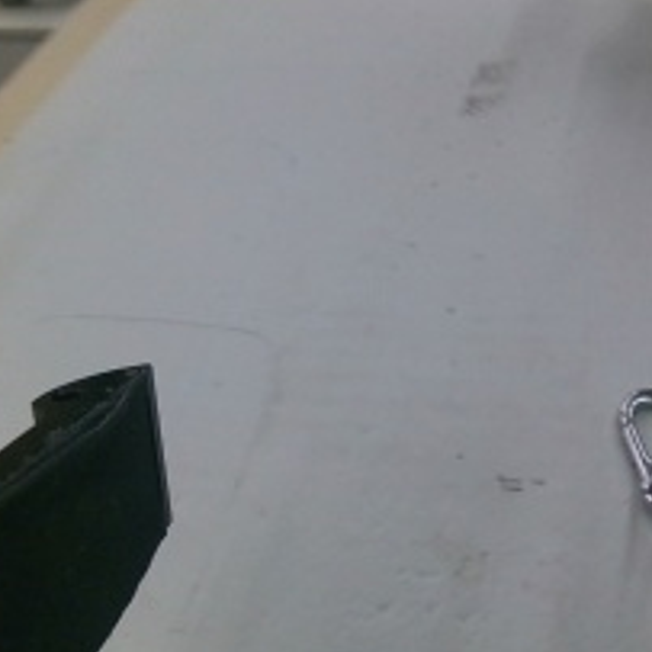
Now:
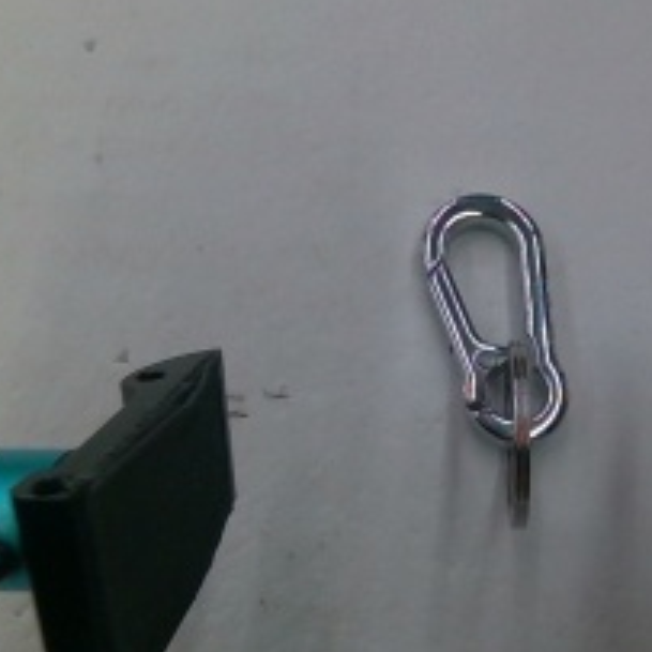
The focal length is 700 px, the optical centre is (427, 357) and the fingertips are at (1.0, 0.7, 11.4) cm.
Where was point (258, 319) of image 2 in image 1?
[529, 444]
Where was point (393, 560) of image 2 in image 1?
[597, 571]
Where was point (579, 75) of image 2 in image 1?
out of view
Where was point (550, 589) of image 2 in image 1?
out of view
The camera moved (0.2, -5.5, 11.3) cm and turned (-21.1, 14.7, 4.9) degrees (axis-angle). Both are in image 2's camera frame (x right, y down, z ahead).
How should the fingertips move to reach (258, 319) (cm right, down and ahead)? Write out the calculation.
Same point in image 1: (529, 444)
Lens distortion: small
With the camera's turn undone = (529, 444) rotated by (21.1, -14.7, -4.9) degrees = (343, 180)
Shift in y = 180 − 319 = -139 px
Pixels from centre = 180 − 357 = -177 px
Depth = (focal length × move down − pixels from centre × move ahead) / shift = (700 × (-5.5) − (-177) × 11.3) / (-139) = (-3850 − (-2000.1)) / (-139) = -1849.9 / (-139) = 13.3 cm
Right of the camera = (x − centre x) × depth / focal length = (258 − 427) × 13.3 / 700 = -3.2 cm
Down from the camera = (y − centre y) × depth / focal length = (319 − 357) × 13.3 / 700 = -0.7 cm
From the fingertips = (right, down, depth) − fingertips = (-3.2, -0.7, 13.3) − (1.0, 0.7, 11.4) = (-4.2, -1.4, 1.9) cm
Is that point where the fingertips would close? no
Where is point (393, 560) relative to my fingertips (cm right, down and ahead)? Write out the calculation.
Same point in image 1: (597, 571)
Lens distortion: small
With the camera's turn undone = (597, 571) rotated by (21.1, -14.7, -4.9) degrees = (415, 297)
Shift in y = 297 − 560 = -263 px
Pixels from centre = 297 − 357 = -60 px
Depth = (focal length × move down − pixels from centre × move ahead) / shift = (700 × (-5.5) − (-60) × 11.3) / (-263) = (-3850 − (-678)) / (-263) = -3172 / (-263) = 12.1 cm
Right of the camera = (x − centre x) × depth / focal length = (393 − 427) × 12.1 / 700 = -0.6 cm
Down from the camera = (y − centre y) × depth / focal length = (560 − 357) × 12.1 / 700 = 3.5 cm
From the fingertips = (right, down, depth) − fingertips = (-0.6, 3.5, 12.1) − (1.0, 0.7, 11.4) = (-1.6, 2.8, 0.7) cm
Is that point where the fingertips would close? no
